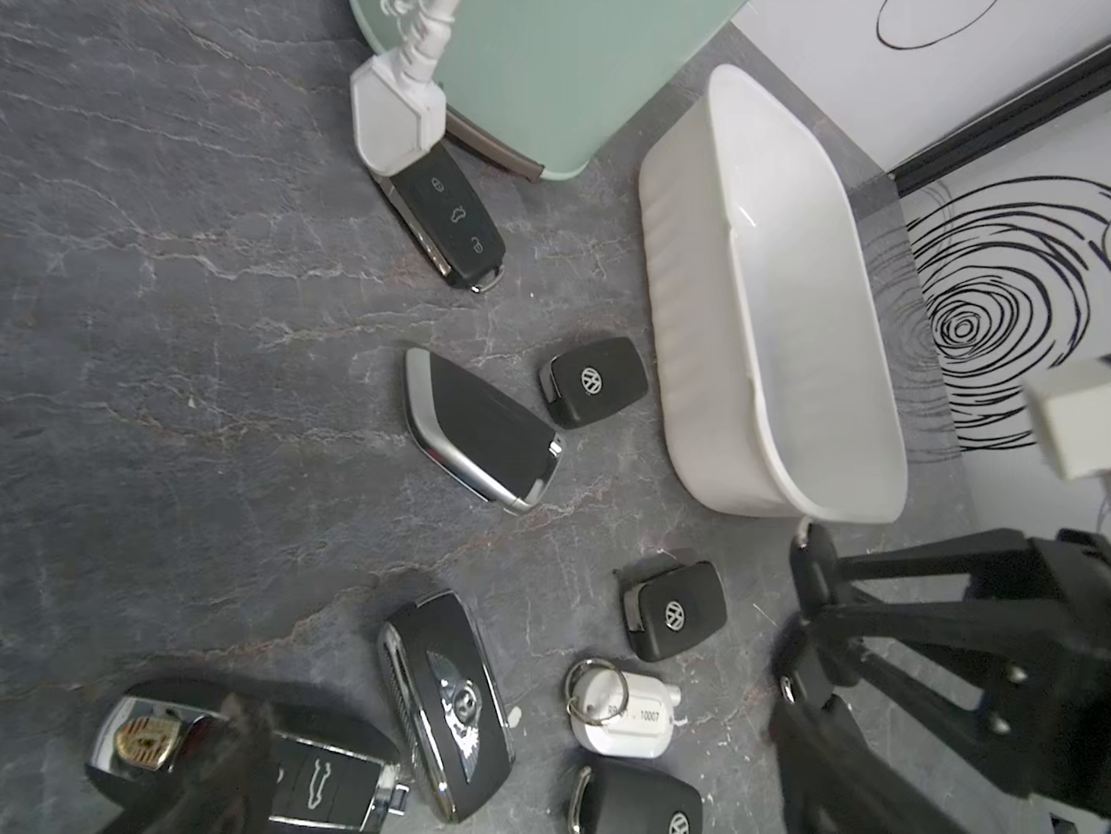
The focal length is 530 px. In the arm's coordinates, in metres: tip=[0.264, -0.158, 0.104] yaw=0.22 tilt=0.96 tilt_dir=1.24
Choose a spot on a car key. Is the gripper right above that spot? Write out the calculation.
Car key: at (635, 811)
Going straight down, the gripper lands at: (339, 670)
Offset right in the image ≈ 0.115 m
Offset up in the image ≈ -0.053 m
Image right, in the arm's axes = (cos(yaw), sin(yaw)) = (cos(0.22), sin(0.22)) = (0.976, 0.218)
Image up, in the arm's axes = (-sin(yaw), cos(yaw)) = (-0.218, 0.976)
Move = offset right × image right + offset up × image up = 0.115 × (0.976, 0.218) + (-0.053) × (-0.218, 0.976) = (0.124, -0.027) m
Target = tip + move = (0.264, -0.158) + (0.124, -0.027) = (0.388, -0.185) m
Distance to move = √(0.124² + (-0.027)²) = 0.127 m
Lined up (within 0.02 m)? 0.127 ≥ 0.02, so no
